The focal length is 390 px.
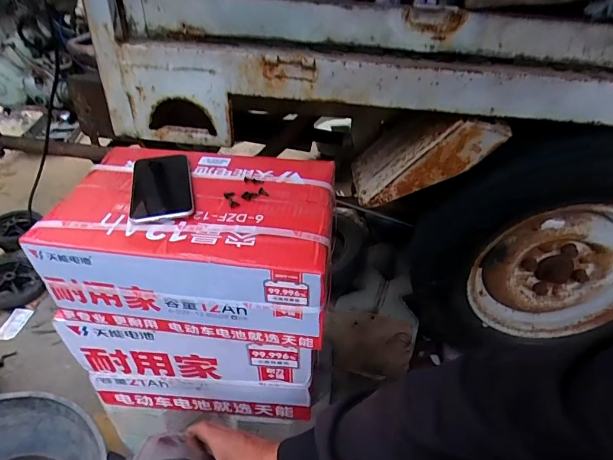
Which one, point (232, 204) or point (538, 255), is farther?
point (538, 255)

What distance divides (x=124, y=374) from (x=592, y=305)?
855 mm

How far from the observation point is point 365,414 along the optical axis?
0.410 m

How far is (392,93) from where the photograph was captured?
56.6 centimetres

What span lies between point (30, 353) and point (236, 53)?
33.21 inches

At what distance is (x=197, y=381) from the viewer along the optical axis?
53.2 centimetres

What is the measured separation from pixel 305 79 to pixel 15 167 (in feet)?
4.832

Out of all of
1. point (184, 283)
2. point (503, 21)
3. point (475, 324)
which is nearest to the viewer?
point (184, 283)

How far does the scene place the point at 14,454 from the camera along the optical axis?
713 millimetres

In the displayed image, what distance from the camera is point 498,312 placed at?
815 mm

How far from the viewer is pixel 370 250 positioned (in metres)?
1.115

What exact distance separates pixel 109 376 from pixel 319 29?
1.896 feet

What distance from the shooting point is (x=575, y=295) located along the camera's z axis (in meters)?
0.776

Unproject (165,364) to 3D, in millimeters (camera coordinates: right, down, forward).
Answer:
(-186, 177, 516)

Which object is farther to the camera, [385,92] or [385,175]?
[385,175]

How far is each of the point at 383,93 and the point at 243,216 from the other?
0.965 ft

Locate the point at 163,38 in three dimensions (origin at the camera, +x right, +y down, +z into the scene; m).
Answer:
(-0.219, -0.294, 0.603)

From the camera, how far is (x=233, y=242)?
15.51 inches

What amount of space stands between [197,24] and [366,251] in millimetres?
724

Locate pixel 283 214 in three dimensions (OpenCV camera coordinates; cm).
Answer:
(-2.6, -1.7, 43.1)

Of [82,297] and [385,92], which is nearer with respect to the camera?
[82,297]

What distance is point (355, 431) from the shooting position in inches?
16.03

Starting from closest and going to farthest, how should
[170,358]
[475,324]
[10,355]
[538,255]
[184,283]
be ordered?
[184,283]
[170,358]
[538,255]
[475,324]
[10,355]
